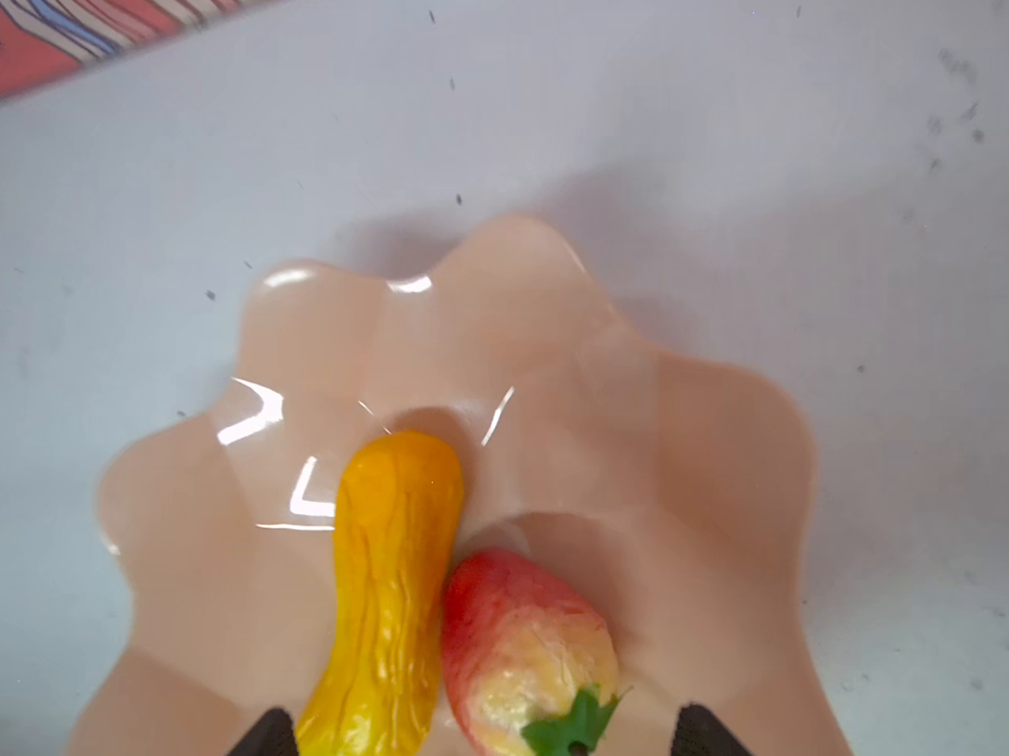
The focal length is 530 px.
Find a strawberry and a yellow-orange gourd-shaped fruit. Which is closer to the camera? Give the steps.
Strawberry: at (530, 661), depth ~ 16.0 cm
Yellow-orange gourd-shaped fruit: at (360, 730), depth ~ 18.1 cm
Depths: 16.0 < 18.1
Answer: strawberry
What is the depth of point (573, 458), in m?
0.206
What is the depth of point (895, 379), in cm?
19.7
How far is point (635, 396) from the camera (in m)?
0.181
